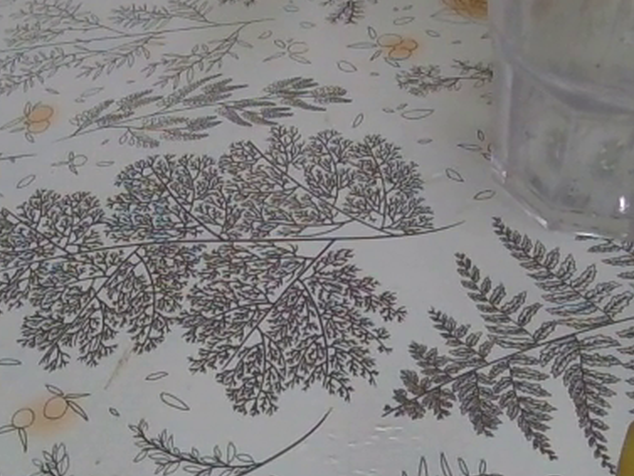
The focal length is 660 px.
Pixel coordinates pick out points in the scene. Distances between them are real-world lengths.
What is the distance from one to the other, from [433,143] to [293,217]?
0.183 feet

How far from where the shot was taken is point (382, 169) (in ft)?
0.725

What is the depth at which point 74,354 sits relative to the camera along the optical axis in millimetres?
186

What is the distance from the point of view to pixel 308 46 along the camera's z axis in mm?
268

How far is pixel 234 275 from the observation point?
0.653 feet

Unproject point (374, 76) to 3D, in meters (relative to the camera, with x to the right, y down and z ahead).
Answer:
(0.022, -0.062, 0.251)

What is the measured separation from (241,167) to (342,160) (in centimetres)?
3.5

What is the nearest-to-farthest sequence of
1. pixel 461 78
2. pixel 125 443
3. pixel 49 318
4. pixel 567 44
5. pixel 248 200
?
pixel 567 44 < pixel 125 443 < pixel 49 318 < pixel 248 200 < pixel 461 78

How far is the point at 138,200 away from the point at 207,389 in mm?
77

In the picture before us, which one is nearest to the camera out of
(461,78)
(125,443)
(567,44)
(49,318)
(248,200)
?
(567,44)

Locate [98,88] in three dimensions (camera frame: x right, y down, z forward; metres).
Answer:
(-0.090, -0.062, 0.264)

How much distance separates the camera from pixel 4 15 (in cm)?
30.7

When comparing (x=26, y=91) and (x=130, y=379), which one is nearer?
(x=130, y=379)

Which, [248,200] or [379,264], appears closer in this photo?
[379,264]

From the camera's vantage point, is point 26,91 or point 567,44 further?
point 26,91

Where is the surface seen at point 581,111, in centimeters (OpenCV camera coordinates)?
(6.3, -3.0, 15.8)

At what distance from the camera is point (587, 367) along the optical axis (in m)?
0.172

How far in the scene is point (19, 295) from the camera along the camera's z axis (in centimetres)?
20.1

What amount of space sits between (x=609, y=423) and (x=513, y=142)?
0.077 meters

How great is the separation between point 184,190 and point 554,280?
4.75 inches

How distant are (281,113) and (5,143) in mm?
109

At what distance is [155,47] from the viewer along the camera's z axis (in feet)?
0.909

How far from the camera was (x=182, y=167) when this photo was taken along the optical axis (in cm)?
23.0
